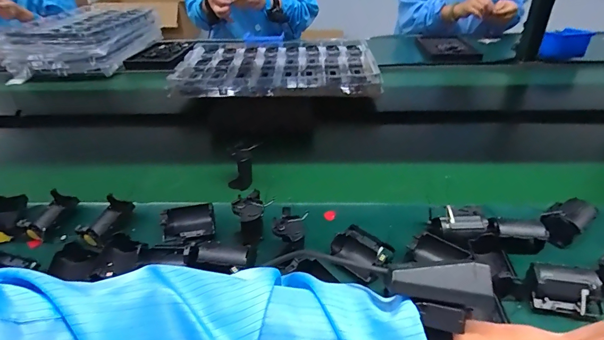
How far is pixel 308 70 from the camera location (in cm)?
90.3

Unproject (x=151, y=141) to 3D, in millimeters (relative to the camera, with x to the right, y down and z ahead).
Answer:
(-351, -68, 859)

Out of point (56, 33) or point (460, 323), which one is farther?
point (56, 33)

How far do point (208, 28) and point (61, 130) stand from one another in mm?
674

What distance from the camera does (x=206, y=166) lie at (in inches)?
27.33

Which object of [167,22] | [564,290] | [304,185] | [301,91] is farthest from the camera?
[167,22]

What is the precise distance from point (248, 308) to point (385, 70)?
2.948 ft

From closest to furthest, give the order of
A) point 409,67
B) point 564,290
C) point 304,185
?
point 564,290 < point 304,185 < point 409,67

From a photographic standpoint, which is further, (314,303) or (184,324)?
(314,303)

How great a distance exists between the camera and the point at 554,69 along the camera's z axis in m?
1.063

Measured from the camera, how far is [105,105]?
943 mm

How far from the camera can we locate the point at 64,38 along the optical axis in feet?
3.516

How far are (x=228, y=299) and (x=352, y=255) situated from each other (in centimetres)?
27.0

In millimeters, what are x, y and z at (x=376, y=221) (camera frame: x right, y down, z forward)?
(106, 74, 527)

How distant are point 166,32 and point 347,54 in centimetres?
132.3

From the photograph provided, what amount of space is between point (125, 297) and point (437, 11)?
1.378 meters

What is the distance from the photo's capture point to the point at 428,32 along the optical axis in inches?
53.05

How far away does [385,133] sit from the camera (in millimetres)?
800

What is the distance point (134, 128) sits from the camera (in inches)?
33.58

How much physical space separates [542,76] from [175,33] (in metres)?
1.687

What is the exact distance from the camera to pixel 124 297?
0.224 meters

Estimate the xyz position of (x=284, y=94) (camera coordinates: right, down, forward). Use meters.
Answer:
(-0.041, -0.172, 0.838)

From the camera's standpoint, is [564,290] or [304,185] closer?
[564,290]
